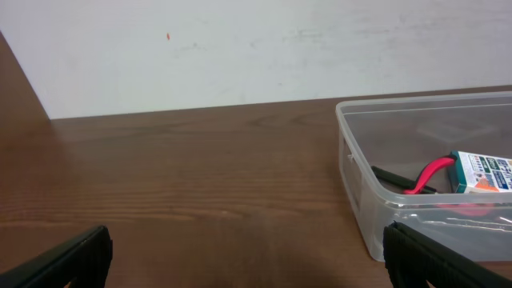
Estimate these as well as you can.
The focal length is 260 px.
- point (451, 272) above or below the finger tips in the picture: below
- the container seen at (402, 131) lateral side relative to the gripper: right
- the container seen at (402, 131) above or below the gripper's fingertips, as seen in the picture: above
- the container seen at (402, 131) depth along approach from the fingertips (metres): 0.272
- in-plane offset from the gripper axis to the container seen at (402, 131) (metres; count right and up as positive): (0.209, -0.075)
